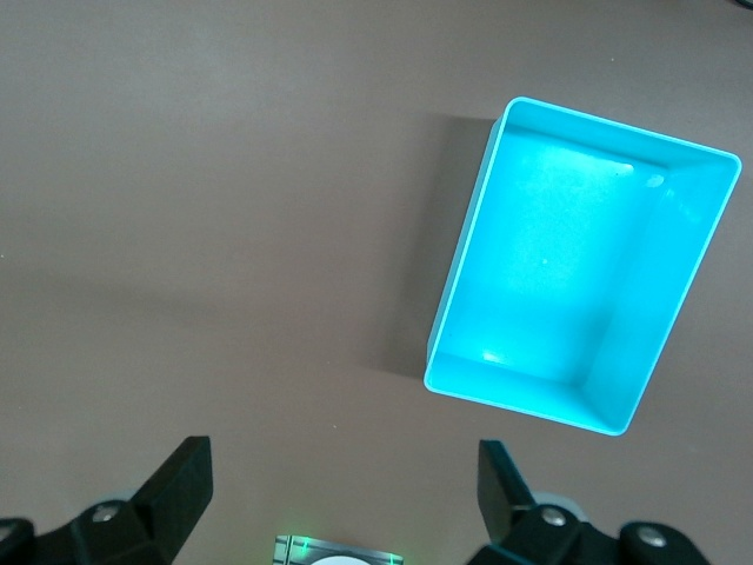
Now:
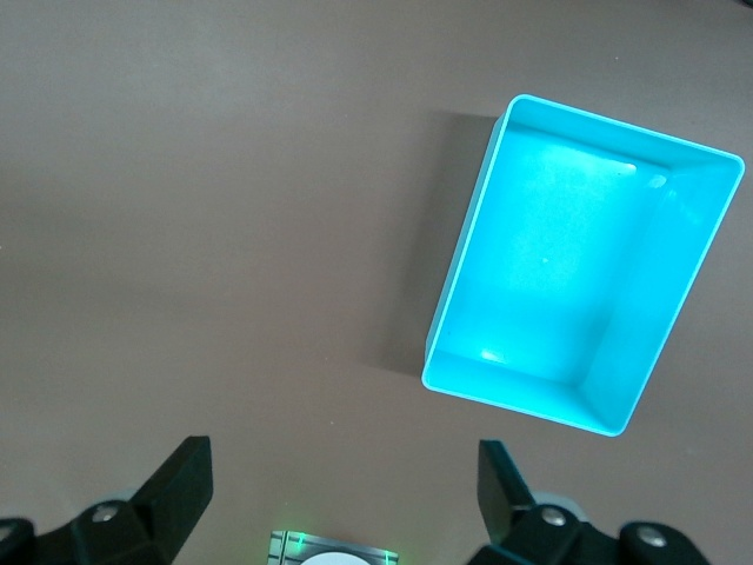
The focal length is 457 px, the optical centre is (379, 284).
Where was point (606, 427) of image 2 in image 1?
[608, 427]
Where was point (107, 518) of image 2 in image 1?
on the gripper
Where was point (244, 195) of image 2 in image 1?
[244, 201]
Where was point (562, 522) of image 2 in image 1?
on the gripper
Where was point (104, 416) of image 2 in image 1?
[107, 423]
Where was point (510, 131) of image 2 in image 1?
[507, 133]
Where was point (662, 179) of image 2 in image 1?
[660, 178]
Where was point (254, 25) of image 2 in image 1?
[252, 32]
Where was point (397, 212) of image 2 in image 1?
[396, 215]
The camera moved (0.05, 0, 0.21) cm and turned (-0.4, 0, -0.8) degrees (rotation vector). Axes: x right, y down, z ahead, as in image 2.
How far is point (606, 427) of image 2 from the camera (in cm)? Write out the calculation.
Same point in image 1: (608, 427)
Lens distortion: small
Without the rotation = (608, 427) rotated by (0.4, 0, 0.8) degrees = (606, 427)
Shift in x = 606 - 606 = 0 px, too small to triangulate
Estimated depth ≈ 51.6 cm
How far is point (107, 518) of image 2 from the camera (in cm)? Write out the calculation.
Same point in image 1: it moves with the camera, so can't triangulate
Estimated depth ≈ 10.3 cm
